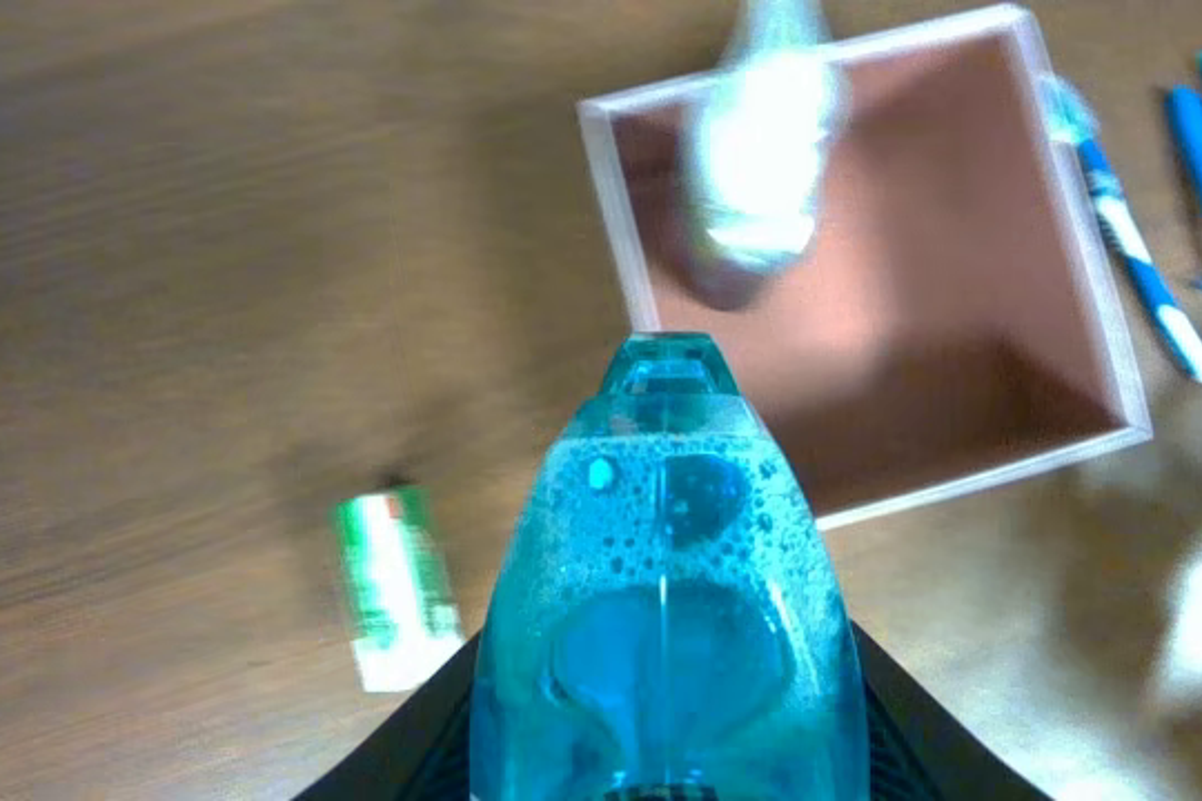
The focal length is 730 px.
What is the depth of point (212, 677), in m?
0.370
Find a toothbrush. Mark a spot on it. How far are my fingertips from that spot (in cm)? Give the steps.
Where the fingertips would meet: pixel (673, 657), depth ≈ 9.5 cm
Toothbrush: pixel (1180, 334), depth ≈ 39.5 cm
Forward = object depth − fingertip depth = 39.5 − 9.5 = 30.0 cm
Right of the fingertips ≈ 27.6 cm
Down from the fingertips ≈ -7.1 cm
Straight-line distance = √(forward² + right² + down²) = √(30.0² + 27.6² + (-7.1)²) = 41.4 cm
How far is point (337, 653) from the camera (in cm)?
37.3
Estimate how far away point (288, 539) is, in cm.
37.6
